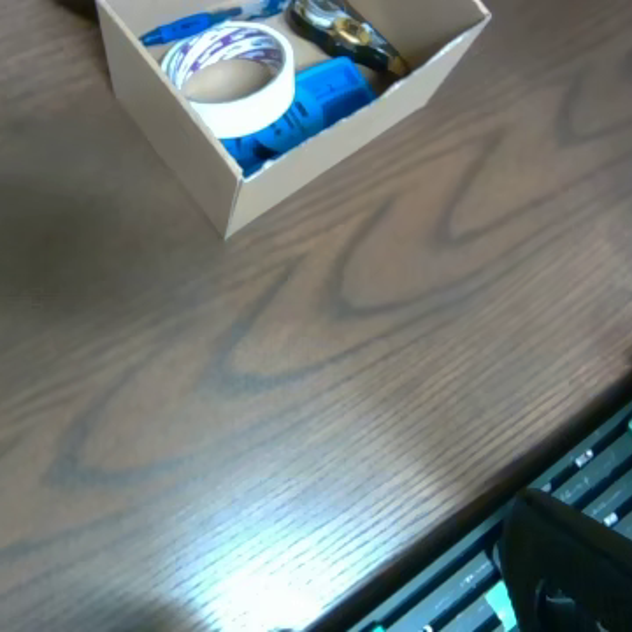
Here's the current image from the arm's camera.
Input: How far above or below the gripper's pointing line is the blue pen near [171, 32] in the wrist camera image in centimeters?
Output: up by 7.6
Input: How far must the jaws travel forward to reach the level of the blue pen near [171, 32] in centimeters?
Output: 34.7
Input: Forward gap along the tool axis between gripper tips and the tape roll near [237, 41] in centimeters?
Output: 37.6
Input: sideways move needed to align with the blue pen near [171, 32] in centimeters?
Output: left by 4.4
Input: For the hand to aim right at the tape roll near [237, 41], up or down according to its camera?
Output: up
